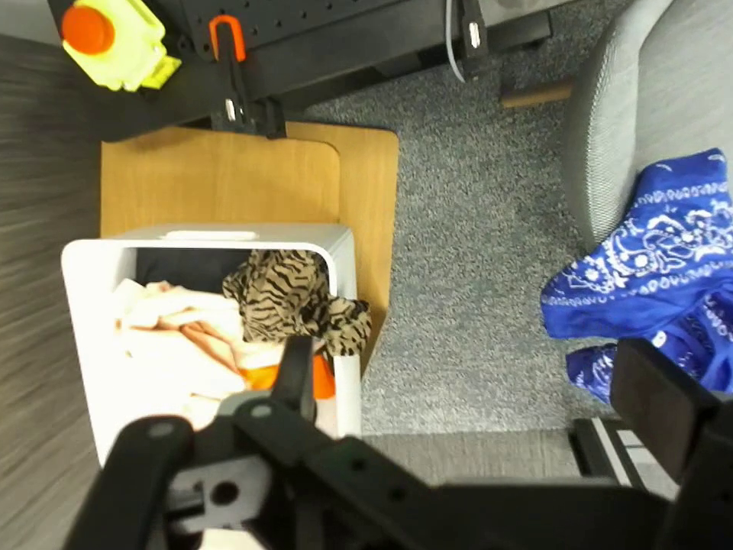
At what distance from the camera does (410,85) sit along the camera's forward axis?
1.28m

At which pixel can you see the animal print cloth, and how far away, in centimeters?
(282, 293), 58.3 centimeters

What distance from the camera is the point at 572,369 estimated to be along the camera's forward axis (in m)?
0.64

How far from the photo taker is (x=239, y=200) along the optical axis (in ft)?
2.28

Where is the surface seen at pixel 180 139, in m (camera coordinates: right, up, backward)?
(-0.229, 0.167, -0.688)

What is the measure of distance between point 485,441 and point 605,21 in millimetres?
1032

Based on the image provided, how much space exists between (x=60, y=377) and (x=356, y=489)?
89.6 cm

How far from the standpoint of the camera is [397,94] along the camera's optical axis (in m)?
1.29

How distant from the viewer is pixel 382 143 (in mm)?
1306

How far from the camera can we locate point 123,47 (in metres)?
0.51

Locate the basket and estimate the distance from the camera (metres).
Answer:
[348,396], 0.610 metres

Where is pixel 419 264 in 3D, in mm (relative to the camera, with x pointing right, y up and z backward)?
(131, 25, -1386)

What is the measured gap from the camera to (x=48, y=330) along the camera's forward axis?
32.32 inches

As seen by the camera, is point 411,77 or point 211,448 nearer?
point 211,448

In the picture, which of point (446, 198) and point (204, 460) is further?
point (446, 198)

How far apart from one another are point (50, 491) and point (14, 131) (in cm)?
52.0

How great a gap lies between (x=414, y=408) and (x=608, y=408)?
19.08 inches

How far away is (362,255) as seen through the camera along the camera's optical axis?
1371 mm
